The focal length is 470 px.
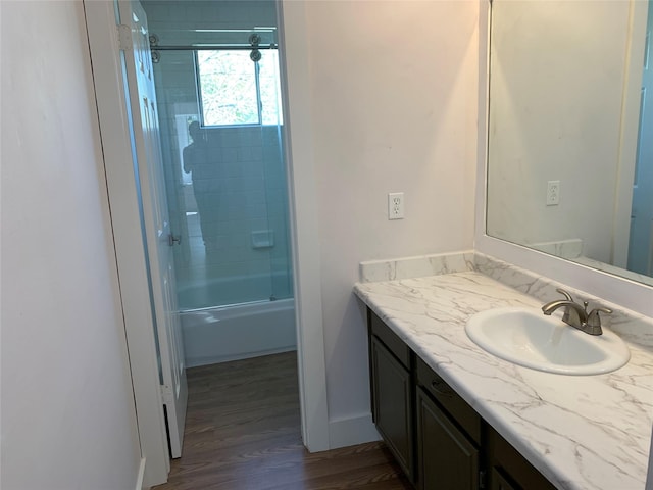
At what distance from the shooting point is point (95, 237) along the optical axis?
1578 mm

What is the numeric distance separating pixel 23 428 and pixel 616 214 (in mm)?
1672

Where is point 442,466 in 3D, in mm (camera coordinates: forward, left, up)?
(1432, -356, -679)

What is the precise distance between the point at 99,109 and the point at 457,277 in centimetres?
160

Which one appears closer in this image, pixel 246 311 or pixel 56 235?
pixel 56 235

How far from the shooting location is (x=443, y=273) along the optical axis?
214cm

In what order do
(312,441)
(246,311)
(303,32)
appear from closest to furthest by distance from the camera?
(303,32) < (312,441) < (246,311)

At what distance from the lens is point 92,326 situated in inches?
56.2

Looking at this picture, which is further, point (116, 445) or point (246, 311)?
point (246, 311)

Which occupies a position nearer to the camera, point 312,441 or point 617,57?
point 617,57

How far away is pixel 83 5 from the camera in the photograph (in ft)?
5.32

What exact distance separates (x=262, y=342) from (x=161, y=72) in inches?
79.9

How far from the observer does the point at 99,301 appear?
1550 millimetres

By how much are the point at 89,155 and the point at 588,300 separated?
173 cm

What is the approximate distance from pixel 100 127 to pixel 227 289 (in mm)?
2034

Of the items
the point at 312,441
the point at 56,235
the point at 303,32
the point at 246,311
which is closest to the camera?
the point at 56,235

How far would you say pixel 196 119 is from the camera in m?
3.42

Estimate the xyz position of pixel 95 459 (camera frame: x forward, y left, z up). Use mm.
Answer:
(1327, 659, -612)

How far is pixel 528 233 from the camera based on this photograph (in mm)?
1863

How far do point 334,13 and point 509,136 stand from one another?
87 centimetres

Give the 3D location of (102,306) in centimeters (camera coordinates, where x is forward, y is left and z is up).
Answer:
(159, 76, -21)

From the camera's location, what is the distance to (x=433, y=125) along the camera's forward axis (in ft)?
6.65

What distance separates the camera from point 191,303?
3449 millimetres
